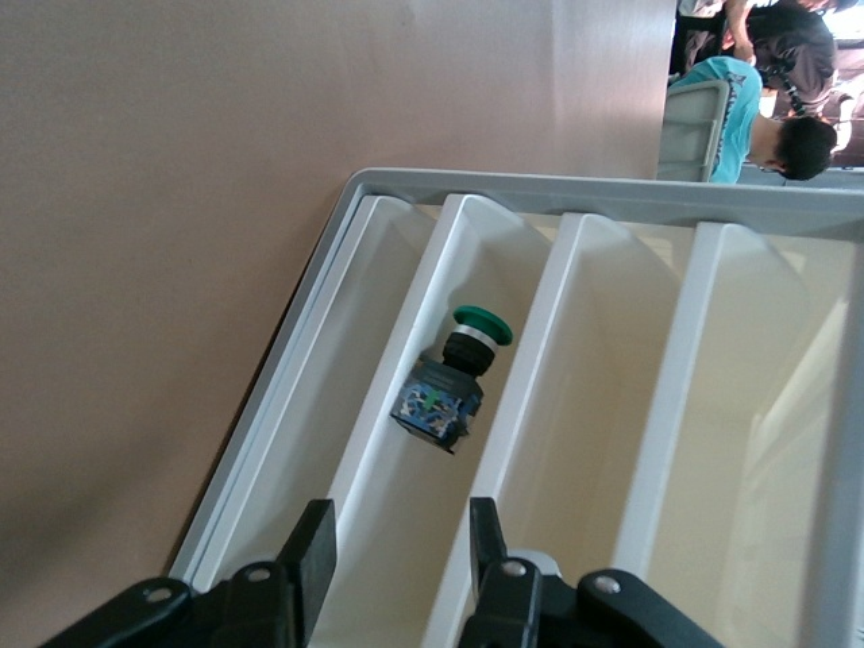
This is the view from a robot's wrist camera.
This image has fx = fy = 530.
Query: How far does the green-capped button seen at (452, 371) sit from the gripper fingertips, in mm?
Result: 125 millimetres.
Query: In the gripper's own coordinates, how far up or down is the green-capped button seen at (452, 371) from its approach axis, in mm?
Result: Up: 29 millimetres.
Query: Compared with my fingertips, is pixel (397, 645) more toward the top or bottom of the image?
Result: Bottom.
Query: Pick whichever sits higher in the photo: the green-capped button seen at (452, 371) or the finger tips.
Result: The green-capped button seen at (452, 371).
